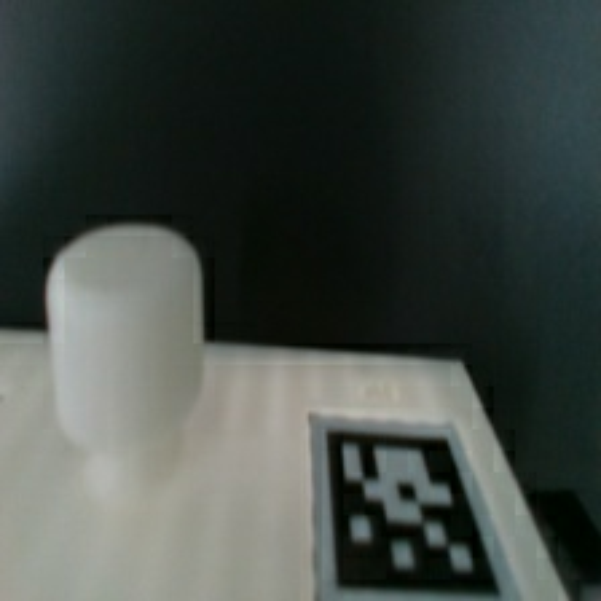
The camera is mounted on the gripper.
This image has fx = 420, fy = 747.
* **the surface at (135, 119) distance from viewpoint:** 3 inches
* **measured distance the surface at (20, 73) to the surface at (567, 84):** 4 inches
* **camera range to the surface at (138, 173):** 3 inches
* **the surface at (567, 84) depth (from camera):** 3 inches
* **the surface at (521, 213) camera depth:** 3 inches
* **the surface at (20, 73) camera depth:** 3 inches
